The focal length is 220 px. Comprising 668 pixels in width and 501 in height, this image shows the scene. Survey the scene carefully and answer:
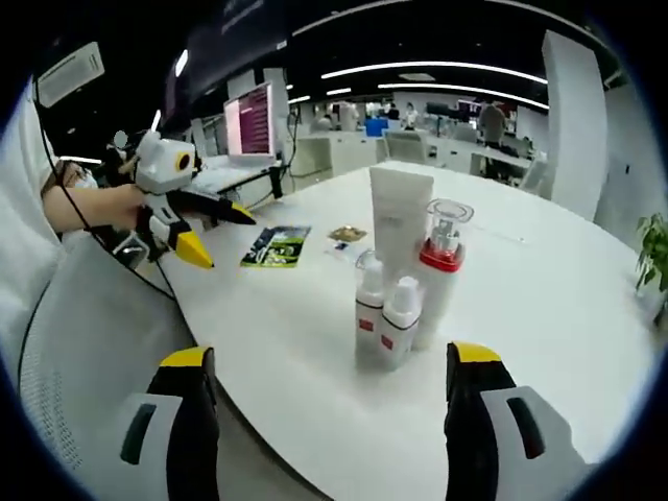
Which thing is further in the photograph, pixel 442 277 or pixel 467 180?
pixel 467 180

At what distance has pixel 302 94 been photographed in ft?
14.583

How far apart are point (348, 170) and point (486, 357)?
10.251 feet

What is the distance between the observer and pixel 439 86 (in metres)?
4.032

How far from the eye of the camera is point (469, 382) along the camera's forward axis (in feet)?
0.207

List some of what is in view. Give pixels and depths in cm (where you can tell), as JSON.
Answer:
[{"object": "white table", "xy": [585, 303]}, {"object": "tube", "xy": [401, 224], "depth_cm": 18.8}]

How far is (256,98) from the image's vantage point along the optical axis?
20.19 inches

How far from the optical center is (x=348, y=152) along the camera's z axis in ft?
9.151

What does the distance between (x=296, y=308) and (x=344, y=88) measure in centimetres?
606.4

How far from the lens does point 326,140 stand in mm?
3570

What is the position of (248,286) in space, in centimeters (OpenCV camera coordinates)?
(-13.9, 5.9, 35.7)

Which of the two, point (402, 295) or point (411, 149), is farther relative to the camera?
point (411, 149)

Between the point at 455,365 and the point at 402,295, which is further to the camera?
the point at 402,295

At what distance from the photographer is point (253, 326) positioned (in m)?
0.284

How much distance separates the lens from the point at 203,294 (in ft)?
1.129

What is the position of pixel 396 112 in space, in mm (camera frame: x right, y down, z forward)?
(1727, -3671, 4791)

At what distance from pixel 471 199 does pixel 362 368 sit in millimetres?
664

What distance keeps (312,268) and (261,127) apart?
45.7 cm
